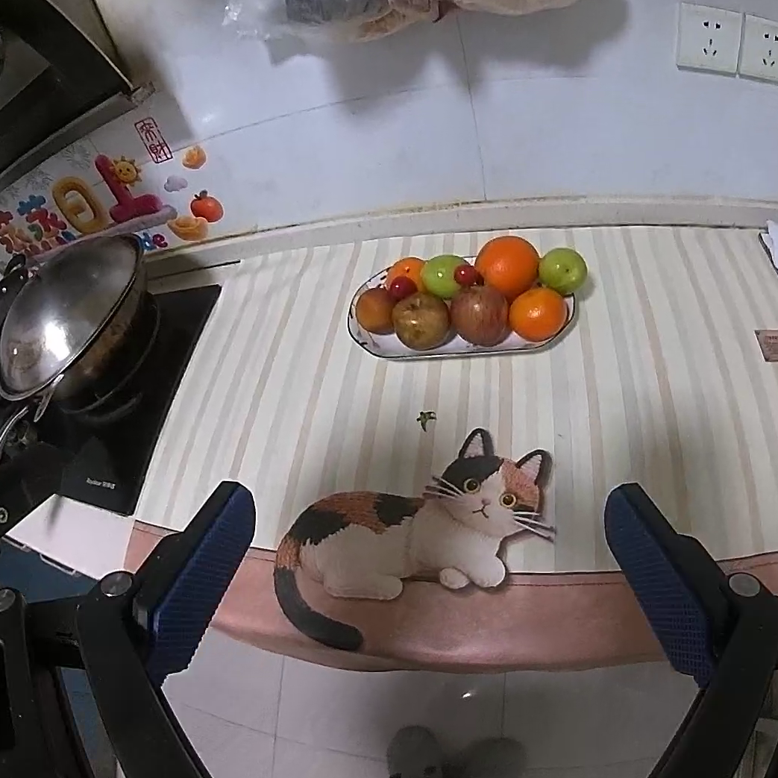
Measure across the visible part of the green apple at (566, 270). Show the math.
True size ≈ 5.5 cm
Edges: (541, 258), (585, 280)
Apparent size = √((585 - 541)² + (280 - 258)²) = 49 px
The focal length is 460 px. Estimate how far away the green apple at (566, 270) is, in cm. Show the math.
Depth = focal length × true size / apparent size = 460 × 5.5 / 49 = 51.6 cm
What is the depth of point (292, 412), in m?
0.53
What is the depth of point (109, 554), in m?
0.45
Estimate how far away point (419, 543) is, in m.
0.41
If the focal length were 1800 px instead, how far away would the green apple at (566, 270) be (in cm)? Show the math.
Depth = focal length × true size / apparent size = 1800 × 5.5 / 49 = 202.0 cm
